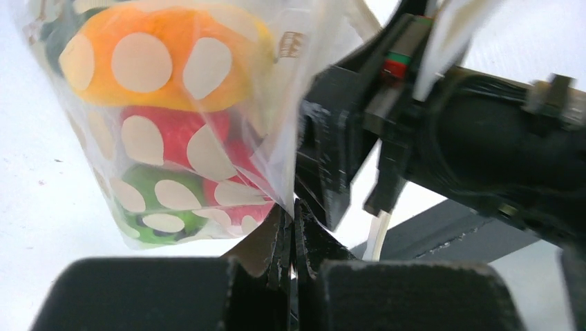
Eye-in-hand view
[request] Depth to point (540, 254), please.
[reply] 383 mm
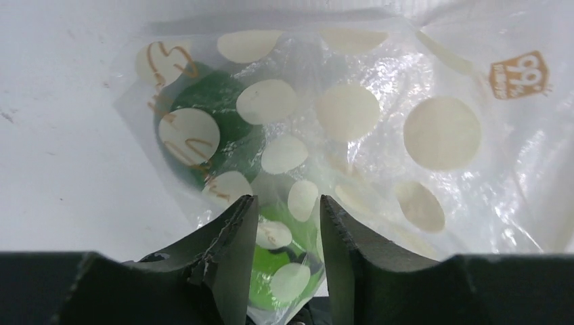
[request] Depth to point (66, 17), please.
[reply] 185 mm
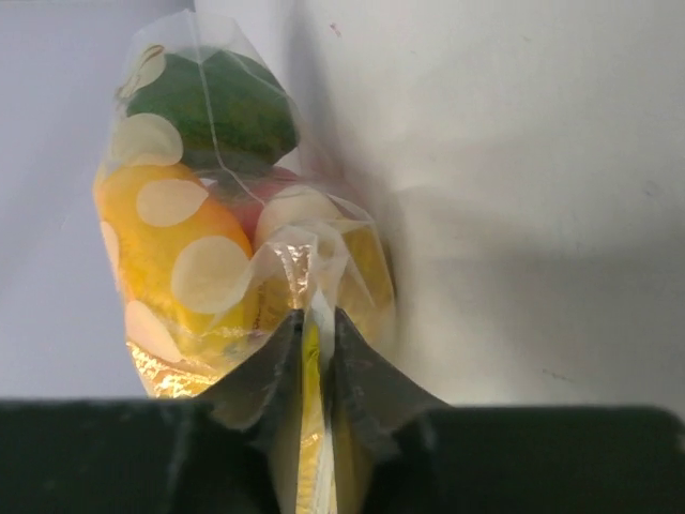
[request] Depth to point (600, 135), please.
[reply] 89 mm
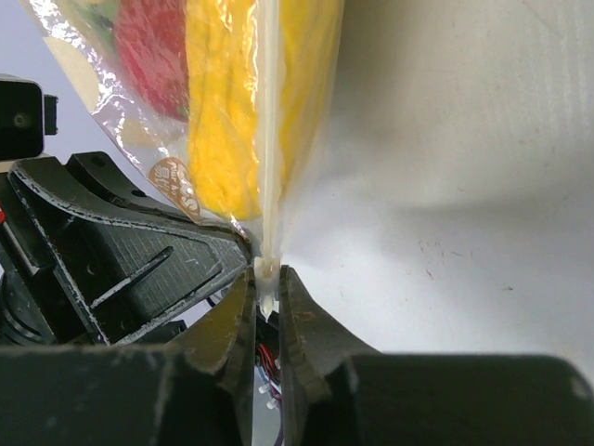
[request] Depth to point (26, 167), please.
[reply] 180 mm
